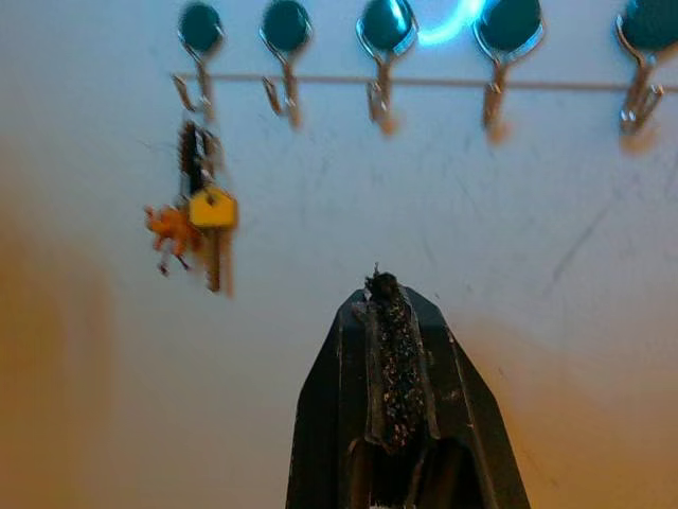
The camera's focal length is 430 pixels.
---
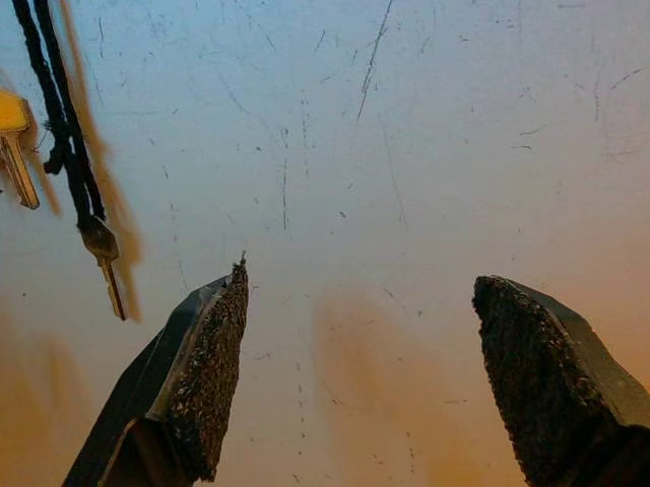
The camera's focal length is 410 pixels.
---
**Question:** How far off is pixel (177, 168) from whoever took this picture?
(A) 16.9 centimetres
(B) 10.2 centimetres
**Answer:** A

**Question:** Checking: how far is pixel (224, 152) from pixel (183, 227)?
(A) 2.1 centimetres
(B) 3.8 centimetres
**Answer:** B

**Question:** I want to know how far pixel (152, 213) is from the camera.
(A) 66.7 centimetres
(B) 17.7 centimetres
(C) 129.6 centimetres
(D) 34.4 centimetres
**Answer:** B

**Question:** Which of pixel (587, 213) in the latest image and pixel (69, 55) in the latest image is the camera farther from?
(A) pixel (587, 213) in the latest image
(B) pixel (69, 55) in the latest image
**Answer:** B

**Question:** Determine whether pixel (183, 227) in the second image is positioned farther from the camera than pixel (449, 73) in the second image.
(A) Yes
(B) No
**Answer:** A

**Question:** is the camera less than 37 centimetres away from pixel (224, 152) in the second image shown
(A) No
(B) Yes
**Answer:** B

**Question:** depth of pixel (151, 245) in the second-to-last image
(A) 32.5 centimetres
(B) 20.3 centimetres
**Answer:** B

